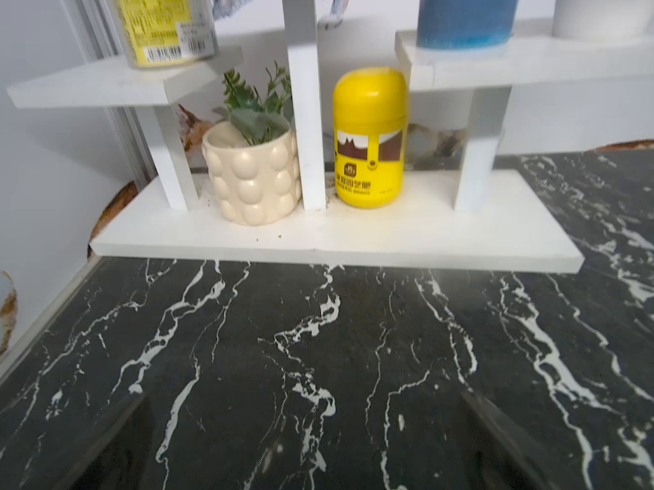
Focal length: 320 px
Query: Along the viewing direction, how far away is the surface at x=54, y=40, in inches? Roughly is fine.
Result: 14 in
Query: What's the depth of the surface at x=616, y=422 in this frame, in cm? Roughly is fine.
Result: 20 cm
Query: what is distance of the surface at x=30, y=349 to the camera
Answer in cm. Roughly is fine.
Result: 25 cm
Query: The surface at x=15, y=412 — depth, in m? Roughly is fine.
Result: 0.21 m
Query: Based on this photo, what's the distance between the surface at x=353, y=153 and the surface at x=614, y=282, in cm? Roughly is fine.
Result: 24 cm
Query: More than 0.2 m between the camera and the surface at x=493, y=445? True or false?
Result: false
